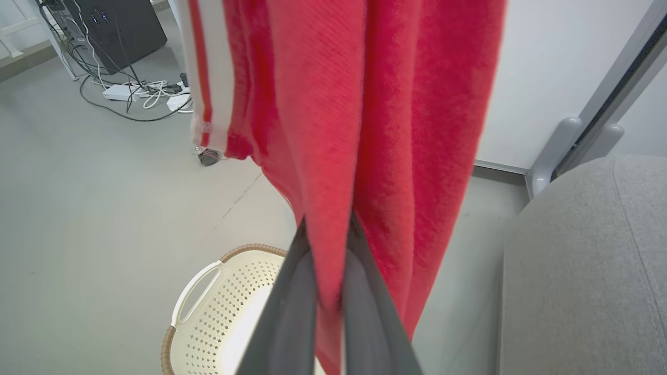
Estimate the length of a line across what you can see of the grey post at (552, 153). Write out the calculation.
Actual size ≈ 19.9 cm
Edges: (527, 192), (577, 116)
Size in pixels = √((577 - 527)² + (192 - 116)²) = 91 px
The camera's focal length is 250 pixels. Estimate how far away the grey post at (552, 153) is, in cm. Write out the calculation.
Depth = focal length × actual size / size in pixels = 250 × 19.9 / 91 = 54.7 cm
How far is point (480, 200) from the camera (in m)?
0.686
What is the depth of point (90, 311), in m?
0.544
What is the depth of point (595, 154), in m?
0.544
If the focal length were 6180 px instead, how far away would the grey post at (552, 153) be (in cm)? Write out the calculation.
Depth = focal length × actual size / size in pixels = 6180 × 19.9 / 91 = 1351.5 cm
